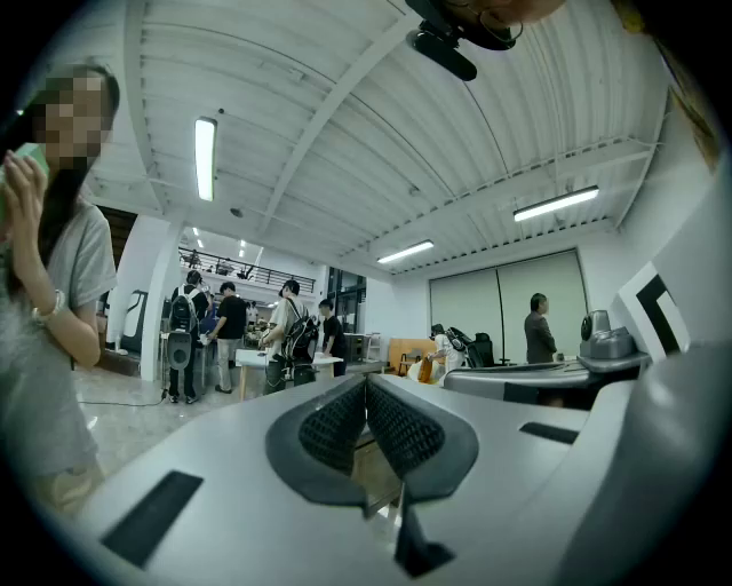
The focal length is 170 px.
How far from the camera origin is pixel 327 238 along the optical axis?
3.440 m

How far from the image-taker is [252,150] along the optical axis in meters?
1.459

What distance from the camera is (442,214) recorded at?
7.966 ft

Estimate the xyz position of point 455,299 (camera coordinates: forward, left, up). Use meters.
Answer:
(4.258, -2.379, -0.214)

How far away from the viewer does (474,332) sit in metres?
3.756

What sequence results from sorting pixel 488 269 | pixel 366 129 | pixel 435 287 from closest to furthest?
pixel 366 129, pixel 488 269, pixel 435 287

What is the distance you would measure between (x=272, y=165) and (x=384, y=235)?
214.3cm

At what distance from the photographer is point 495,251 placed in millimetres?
3245

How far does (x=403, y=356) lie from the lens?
4497mm

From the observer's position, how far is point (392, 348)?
16.158 feet

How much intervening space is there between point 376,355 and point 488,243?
14.451 ft

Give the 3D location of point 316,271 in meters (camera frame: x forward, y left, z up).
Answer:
(6.151, 1.776, 0.704)

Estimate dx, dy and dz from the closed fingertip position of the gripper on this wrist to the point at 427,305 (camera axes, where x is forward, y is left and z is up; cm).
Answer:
(454.3, -171.1, -33.1)

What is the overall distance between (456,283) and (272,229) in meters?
4.560

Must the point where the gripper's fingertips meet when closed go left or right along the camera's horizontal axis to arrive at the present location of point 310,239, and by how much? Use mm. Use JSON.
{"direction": "left", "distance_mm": 1158}

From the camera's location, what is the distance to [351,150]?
1559mm

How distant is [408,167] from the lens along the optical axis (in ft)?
5.633

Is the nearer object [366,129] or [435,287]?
[366,129]

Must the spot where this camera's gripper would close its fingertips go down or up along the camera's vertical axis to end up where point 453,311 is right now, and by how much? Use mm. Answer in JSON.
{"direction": "down", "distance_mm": 489}

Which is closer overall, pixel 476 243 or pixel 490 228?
pixel 490 228

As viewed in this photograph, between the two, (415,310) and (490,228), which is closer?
(490,228)

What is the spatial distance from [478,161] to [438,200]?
2.498 feet

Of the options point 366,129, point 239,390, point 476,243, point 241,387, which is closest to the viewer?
point 366,129

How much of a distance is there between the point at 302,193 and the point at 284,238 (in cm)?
145.7

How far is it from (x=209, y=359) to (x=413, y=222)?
14.901 feet

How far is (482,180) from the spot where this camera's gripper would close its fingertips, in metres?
2.560

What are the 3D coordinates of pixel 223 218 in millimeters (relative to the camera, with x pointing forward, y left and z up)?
(2594, 2664, 1379)
